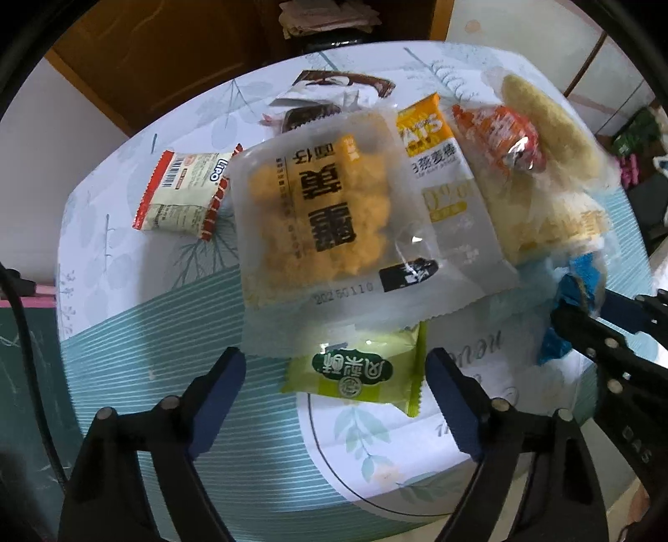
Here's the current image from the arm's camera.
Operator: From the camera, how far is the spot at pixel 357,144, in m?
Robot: That's 0.10m.
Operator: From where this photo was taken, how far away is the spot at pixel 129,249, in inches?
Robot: The camera is 6in from the spot at pixel 129,249.
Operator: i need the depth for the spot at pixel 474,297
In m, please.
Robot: Roughly 0.11m from the viewpoint.
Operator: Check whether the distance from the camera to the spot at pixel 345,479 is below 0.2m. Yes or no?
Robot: yes
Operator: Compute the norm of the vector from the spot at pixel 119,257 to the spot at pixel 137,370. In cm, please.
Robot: 9cm or so.
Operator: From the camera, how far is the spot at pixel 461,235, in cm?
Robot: It's about 11cm away.
